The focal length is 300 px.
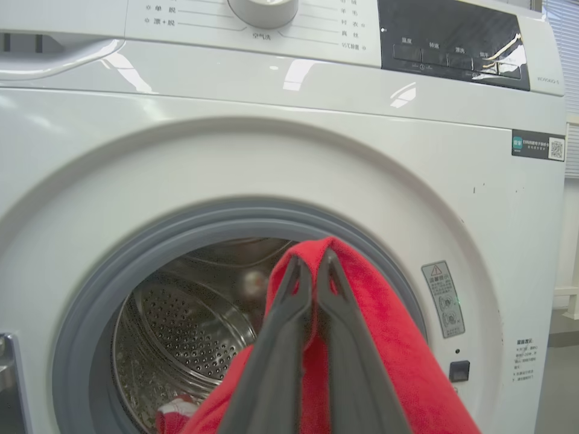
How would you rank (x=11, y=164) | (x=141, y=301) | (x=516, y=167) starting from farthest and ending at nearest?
(x=141, y=301)
(x=516, y=167)
(x=11, y=164)

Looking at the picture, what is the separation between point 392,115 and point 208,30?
150mm

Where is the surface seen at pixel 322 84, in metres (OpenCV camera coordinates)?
(0.026, -0.101, 0.226)

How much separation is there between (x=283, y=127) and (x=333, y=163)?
0.049m

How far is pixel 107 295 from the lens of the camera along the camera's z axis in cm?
23.0

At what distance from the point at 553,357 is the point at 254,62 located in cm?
151.5

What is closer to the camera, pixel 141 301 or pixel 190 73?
pixel 190 73

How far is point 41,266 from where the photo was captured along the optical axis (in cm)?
22.2

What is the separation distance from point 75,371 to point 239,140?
0.730 ft

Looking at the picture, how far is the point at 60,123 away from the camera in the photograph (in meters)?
0.207

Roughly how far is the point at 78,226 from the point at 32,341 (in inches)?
3.78

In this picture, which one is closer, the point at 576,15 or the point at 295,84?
the point at 295,84

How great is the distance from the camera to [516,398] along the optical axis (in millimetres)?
264

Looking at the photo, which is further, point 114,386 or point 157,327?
point 157,327

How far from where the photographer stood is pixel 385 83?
0.232 meters

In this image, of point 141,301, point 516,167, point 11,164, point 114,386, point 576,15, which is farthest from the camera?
point 576,15

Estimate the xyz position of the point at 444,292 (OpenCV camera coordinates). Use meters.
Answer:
(0.148, 0.072, 0.265)

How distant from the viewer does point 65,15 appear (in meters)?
0.206

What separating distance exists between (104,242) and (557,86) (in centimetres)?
41.6

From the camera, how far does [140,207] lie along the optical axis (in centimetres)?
23.0

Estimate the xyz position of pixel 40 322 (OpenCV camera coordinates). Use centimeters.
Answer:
(-18.8, 8.0, 22.5)

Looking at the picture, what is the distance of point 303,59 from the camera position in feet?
0.736

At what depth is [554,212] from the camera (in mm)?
255
